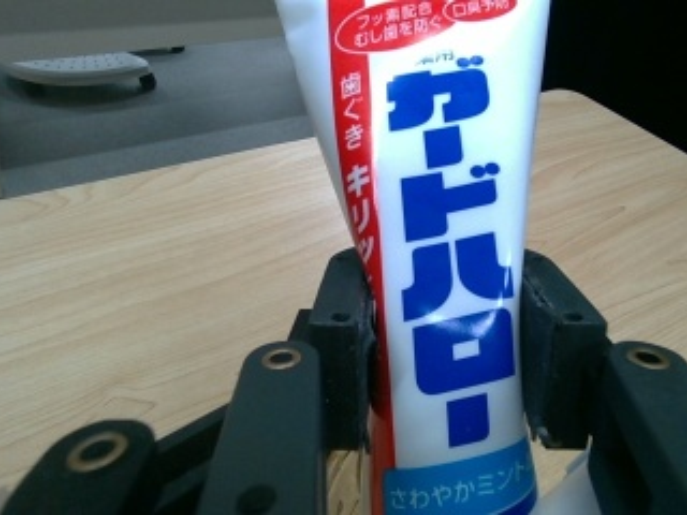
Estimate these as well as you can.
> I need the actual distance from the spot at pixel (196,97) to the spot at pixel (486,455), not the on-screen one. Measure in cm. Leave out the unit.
165.0
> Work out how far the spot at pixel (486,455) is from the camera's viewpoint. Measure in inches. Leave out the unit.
3.3
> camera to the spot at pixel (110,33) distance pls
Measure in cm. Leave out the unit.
107.3
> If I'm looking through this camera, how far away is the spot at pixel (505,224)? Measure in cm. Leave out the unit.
8.4
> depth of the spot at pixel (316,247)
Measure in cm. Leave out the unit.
29.7
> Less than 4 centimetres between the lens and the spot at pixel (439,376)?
no
